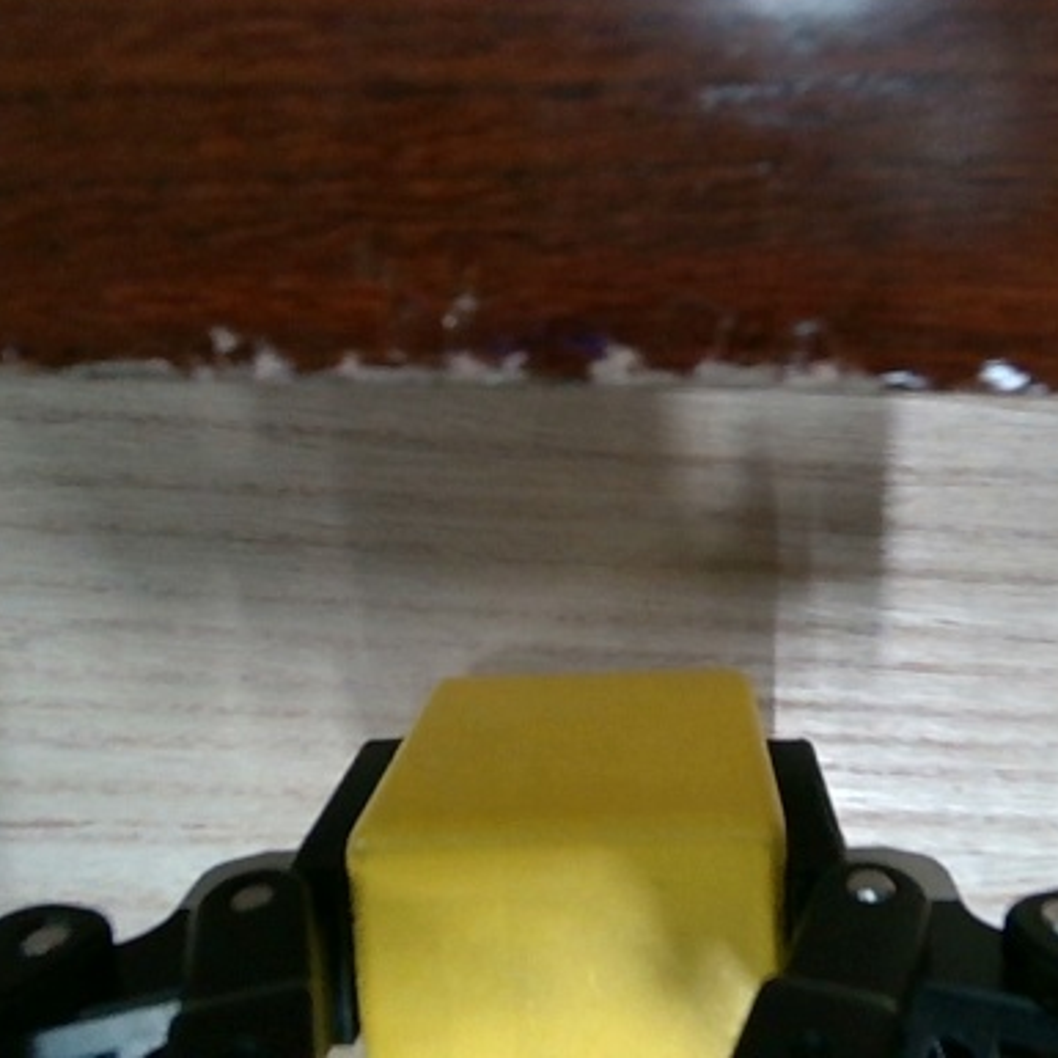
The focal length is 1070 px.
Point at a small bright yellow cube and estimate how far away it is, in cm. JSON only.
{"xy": [564, 853], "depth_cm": 11.6}
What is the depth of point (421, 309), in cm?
7.4
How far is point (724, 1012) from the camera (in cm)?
11.8
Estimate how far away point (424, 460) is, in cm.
16.3
